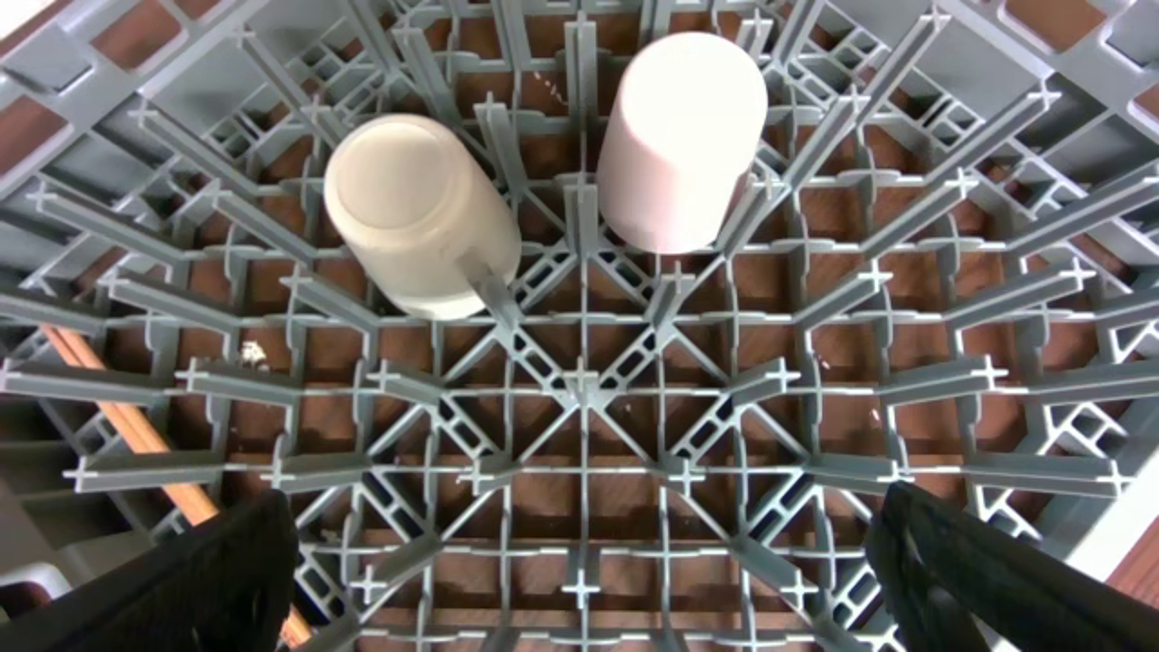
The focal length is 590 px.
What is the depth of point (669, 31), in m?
0.34
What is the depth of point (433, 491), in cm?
29.2
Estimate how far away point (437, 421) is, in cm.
29.4
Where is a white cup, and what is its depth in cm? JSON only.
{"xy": [417, 207], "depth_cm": 21.9}
